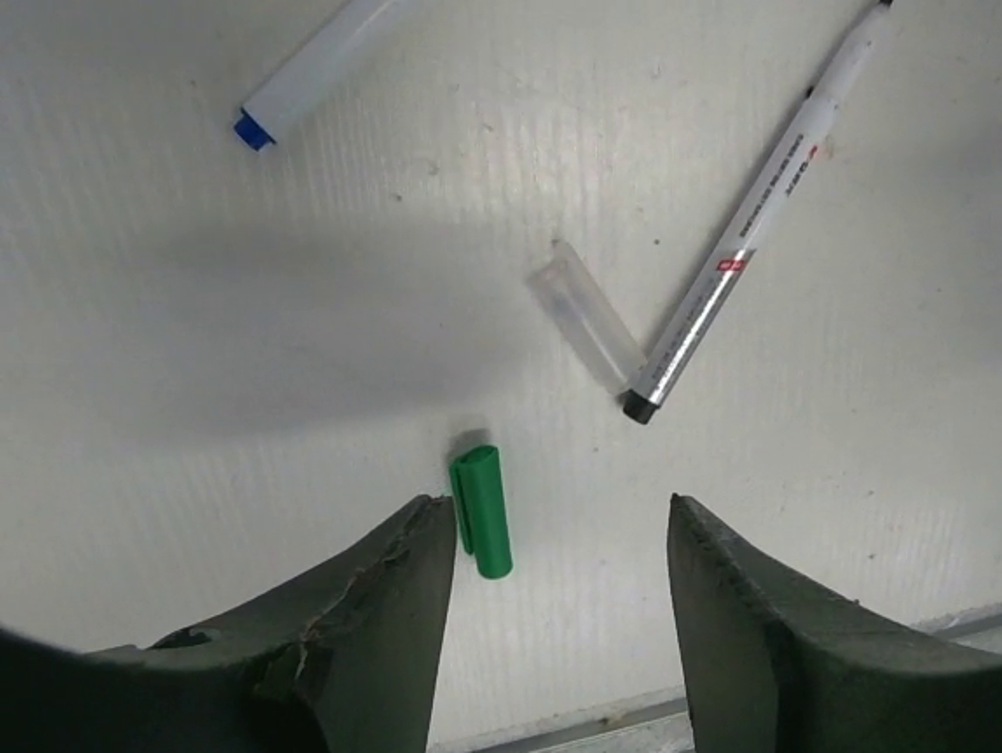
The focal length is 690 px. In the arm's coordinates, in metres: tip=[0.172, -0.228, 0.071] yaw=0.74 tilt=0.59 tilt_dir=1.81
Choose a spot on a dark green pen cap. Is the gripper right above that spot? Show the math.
Dark green pen cap: at (475, 472)
Spot straight below the gripper: (503, 420)
Offset right in the image ≈ -0.010 m
Offset up in the image ≈ -0.011 m
Image right, in the arm's axes = (cos(yaw), sin(yaw)) = (cos(0.74), sin(0.74)) = (0.738, 0.674)
Image up, in the arm's axes = (-sin(yaw), cos(yaw)) = (-0.674, 0.738)
Move = offset right * image right + offset up * image up = -0.010 * (0.738, 0.674) + (-0.011) * (-0.674, 0.738) = (0.000, -0.015) m
Goal = tip + move = (0.172, -0.228) + (0.000, -0.015) = (0.172, -0.243) m
Distance to move = sqrt(0.000^2 + (-0.015)^2) = 0.015 m
Lined up (within 0.02 m)? 0.015 < 0.02, so yes
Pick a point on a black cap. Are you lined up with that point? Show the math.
Black cap: at (638, 409)
Spot straight below the gripper: (503, 420)
Offset right in the image ≈ 0.039 m
Offset up in the image ≈ 0.002 m
Image right, in the arm's axes = (cos(yaw), sin(yaw)) = (cos(0.74), sin(0.74)) = (0.738, 0.674)
Image up, in the arm's axes = (-sin(yaw), cos(yaw)) = (-0.674, 0.738)
Move = offset right * image right + offset up * image up = 0.039 * (0.738, 0.674) + 0.002 * (-0.674, 0.738) = (0.027, 0.028) m
Goal = tip + move = (0.172, -0.228) + (0.027, 0.028) = (0.199, -0.200) m
Distance to move = sqrt(0.027^2 + 0.028^2) = 0.039 m
Lined up (within 0.02 m)? 0.039 >= 0.02, so no
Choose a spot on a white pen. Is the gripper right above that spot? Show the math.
White pen: at (812, 123)
Spot straight below the gripper: (503, 420)
Offset right in the image ≈ 0.086 m
Offset up in the image ≈ 0.081 m
Image right, in the arm's axes = (cos(yaw), sin(yaw)) = (cos(0.74), sin(0.74)) = (0.738, 0.674)
Image up, in the arm's axes = (-sin(yaw), cos(yaw)) = (-0.674, 0.738)
Move = offset right * image right + offset up * image up = 0.086 * (0.738, 0.674) + 0.081 * (-0.674, 0.738) = (0.009, 0.118) m
Goal = tip + move = (0.172, -0.228) + (0.009, 0.118) = (0.181, -0.110) m
Distance to move = sqrt(0.009^2 + 0.118^2) = 0.118 m
Lined up (within 0.02 m)? 0.118 >= 0.02, so no
